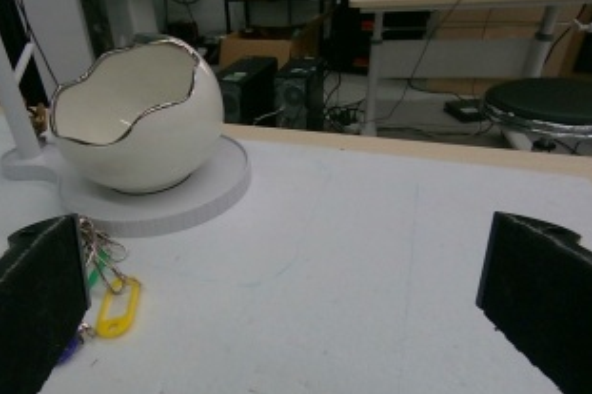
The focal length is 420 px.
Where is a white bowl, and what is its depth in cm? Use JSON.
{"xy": [130, 149], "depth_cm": 27.9}
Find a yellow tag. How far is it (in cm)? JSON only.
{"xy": [111, 326], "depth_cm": 23.4}
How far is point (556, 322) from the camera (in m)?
0.073
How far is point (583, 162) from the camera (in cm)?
35.0
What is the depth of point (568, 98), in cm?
92.3
